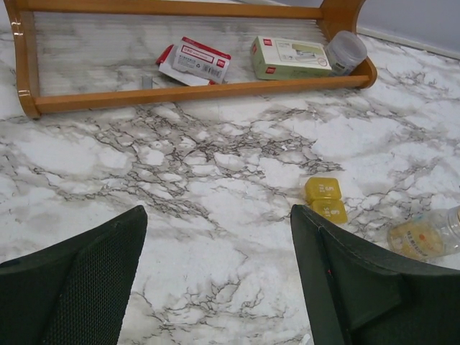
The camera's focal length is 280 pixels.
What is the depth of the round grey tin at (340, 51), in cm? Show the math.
Physical span ~ 5.8 cm
Endpoints: (330, 41), (355, 67)
Apparent span = sqrt((355 - 330)**2 + (67 - 41)**2) = 36 px
Distance = focal length * physical span / apparent span = 280 * 5.8 / 36 = 45.1 cm
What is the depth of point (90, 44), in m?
0.376
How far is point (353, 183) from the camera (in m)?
0.386
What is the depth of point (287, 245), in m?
0.321
